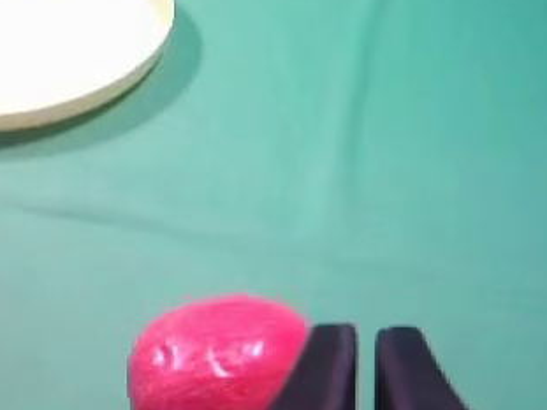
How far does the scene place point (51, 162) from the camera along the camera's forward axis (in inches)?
19.34

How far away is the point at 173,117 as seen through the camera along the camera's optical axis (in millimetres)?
511

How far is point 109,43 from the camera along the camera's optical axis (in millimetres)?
560

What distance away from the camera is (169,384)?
1.000ft

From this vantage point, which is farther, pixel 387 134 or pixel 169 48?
pixel 169 48

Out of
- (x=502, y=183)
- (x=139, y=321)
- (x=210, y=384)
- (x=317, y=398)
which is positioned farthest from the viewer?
(x=502, y=183)

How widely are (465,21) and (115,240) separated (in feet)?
0.882

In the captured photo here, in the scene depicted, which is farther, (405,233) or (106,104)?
(106,104)

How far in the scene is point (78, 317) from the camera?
1.369ft

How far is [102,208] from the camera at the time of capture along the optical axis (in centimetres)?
46.4

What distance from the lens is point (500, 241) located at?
42.6 cm

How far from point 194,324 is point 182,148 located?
187 millimetres

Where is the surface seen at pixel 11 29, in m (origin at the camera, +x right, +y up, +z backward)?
(-0.169, 0.115, -0.579)

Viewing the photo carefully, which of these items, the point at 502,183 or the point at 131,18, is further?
the point at 131,18

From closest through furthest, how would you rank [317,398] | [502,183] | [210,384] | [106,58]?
[317,398]
[210,384]
[502,183]
[106,58]

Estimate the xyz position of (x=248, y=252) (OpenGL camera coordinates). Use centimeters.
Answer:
(-1.2, -2.3, -43.5)

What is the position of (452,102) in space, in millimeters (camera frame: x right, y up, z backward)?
(105, 60, -500)

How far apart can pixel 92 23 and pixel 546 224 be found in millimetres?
322

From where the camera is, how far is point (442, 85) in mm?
512

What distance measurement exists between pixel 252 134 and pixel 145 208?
0.249 feet

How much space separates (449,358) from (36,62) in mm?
321

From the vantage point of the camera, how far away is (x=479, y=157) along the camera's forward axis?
46.7cm

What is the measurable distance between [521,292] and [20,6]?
15.23 inches
